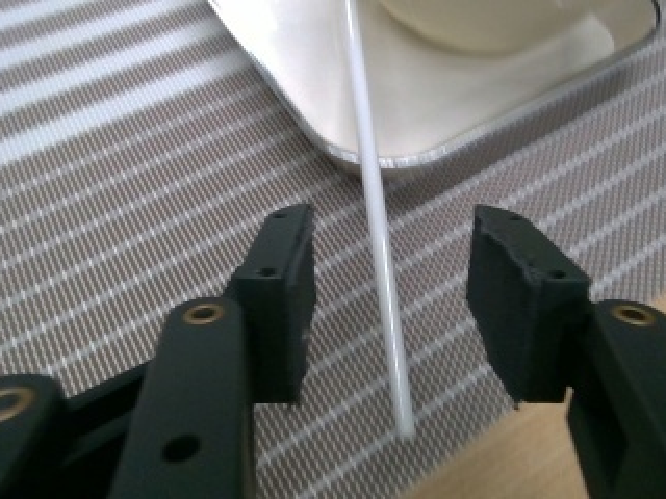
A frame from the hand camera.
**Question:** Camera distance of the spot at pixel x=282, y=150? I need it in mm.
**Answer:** 158

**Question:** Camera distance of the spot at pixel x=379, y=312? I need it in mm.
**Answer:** 132

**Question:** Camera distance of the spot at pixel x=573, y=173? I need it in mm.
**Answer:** 152

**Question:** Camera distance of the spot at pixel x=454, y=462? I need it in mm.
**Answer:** 114

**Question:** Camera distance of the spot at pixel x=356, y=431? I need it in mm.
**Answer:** 118

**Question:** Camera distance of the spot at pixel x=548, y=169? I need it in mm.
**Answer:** 152

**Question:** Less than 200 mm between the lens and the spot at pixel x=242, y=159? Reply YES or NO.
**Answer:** YES

